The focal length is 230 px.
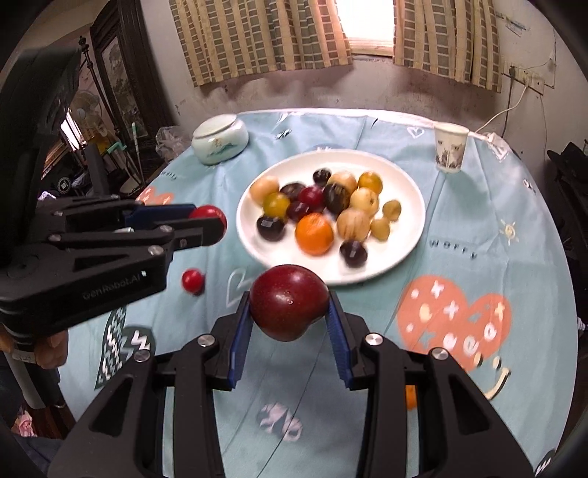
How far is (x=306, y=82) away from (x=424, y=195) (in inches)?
36.51

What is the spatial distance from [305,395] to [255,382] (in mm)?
52

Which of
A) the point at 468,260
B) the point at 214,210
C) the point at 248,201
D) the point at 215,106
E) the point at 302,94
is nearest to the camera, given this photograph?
the point at 214,210

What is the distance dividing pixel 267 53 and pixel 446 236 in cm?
99.6

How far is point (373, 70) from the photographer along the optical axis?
2.406 ft

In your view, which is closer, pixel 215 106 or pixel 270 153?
pixel 270 153

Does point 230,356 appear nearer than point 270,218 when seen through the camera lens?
Yes

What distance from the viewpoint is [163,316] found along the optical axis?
0.256 meters

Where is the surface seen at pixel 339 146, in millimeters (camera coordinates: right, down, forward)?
(98, -192, 429)

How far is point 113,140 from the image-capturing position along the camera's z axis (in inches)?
58.54

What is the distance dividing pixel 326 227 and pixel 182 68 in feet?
4.949

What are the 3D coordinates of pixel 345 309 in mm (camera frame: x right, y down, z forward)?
(57, 72, 226)

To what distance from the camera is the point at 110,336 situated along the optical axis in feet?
0.787

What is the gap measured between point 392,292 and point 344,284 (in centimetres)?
5.5

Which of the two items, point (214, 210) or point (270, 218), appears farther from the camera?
point (270, 218)

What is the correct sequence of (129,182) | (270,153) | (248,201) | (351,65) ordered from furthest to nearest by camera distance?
1. (129,182)
2. (351,65)
3. (270,153)
4. (248,201)

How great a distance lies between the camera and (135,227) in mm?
124

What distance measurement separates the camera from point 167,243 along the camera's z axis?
0.093 meters

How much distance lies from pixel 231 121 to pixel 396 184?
36.7 centimetres

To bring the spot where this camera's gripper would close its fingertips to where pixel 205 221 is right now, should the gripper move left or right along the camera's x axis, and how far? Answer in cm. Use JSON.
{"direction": "left", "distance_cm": 5.6}

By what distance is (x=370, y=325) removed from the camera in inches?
8.22

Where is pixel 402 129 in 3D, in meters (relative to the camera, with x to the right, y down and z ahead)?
(0.260, -0.259, 0.436)

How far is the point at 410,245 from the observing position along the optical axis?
22.1 centimetres

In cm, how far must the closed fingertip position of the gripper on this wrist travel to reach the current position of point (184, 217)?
9.8

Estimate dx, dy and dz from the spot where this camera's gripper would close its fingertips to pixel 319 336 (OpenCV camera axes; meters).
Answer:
(0.027, 0.061, 0.084)

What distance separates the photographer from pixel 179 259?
31.5cm

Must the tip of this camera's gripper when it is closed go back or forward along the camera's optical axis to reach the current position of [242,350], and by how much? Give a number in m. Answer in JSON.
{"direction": "back", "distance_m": 0.045}
